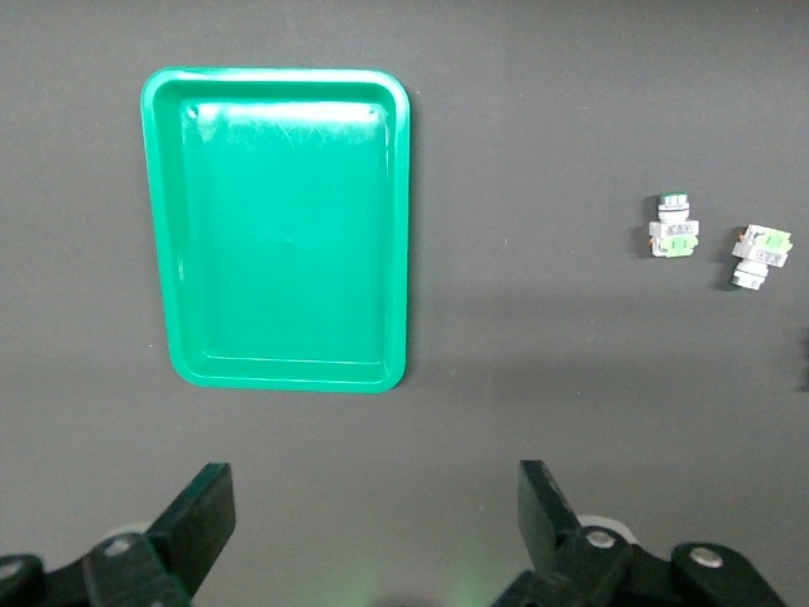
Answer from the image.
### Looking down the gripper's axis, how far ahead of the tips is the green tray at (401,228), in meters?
~0.34 meters

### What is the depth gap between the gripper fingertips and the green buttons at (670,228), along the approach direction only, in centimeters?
~33 centimeters

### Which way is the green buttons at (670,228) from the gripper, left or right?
Right

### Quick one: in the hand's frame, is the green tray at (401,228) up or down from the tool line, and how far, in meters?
0.11 meters up

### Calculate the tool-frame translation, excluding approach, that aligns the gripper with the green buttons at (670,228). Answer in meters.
0.27 meters right, 0.11 meters up

